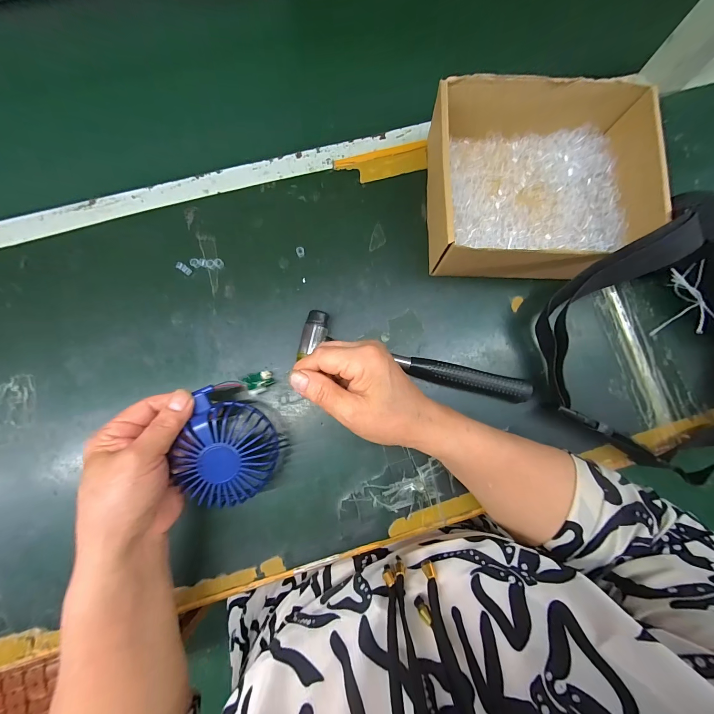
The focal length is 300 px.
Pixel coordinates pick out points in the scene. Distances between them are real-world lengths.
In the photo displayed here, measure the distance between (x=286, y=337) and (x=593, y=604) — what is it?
12.35 inches

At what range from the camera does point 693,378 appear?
32.1cm

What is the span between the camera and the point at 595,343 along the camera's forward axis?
1.084ft

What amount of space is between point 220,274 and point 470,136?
320 mm

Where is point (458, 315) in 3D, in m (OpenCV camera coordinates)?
(0.111, -0.046, 0.332)

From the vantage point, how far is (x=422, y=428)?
23.9cm

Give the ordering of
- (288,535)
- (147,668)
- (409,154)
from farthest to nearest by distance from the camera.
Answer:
1. (409,154)
2. (288,535)
3. (147,668)

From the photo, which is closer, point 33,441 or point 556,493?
point 556,493

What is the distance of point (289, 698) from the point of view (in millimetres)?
199

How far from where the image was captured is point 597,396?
324mm

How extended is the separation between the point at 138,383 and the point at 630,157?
0.548 metres

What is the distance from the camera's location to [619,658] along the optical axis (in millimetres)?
166

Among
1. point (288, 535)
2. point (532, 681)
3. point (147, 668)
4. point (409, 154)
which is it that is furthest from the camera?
point (409, 154)

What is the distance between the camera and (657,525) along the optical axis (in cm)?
22.9

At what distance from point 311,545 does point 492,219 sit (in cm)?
38.3

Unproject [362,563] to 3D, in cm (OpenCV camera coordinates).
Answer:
(0.5, 19.9, 29.5)

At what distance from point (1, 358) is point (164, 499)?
246 mm

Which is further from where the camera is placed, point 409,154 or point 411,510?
point 409,154

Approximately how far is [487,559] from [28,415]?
1.459 feet

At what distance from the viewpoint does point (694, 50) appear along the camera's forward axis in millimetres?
340

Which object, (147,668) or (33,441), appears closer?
(147,668)

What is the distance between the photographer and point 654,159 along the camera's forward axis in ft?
0.942

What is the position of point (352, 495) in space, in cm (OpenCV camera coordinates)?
(-0.4, 13.7, 30.1)
